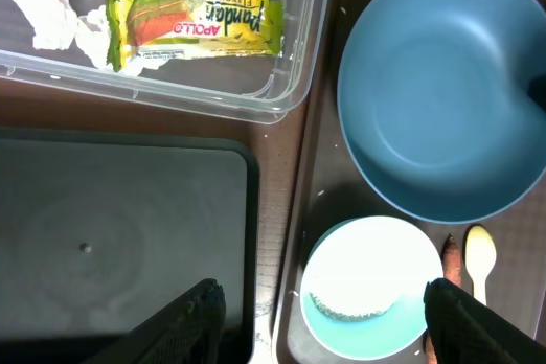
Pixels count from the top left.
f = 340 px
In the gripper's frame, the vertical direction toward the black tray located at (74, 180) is down.
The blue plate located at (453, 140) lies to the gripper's right.
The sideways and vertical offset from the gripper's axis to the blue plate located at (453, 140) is 123 millimetres right and 38 millimetres down.
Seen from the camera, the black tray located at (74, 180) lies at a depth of 261 millimetres.
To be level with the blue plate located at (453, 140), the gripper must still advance 231 millimetres.
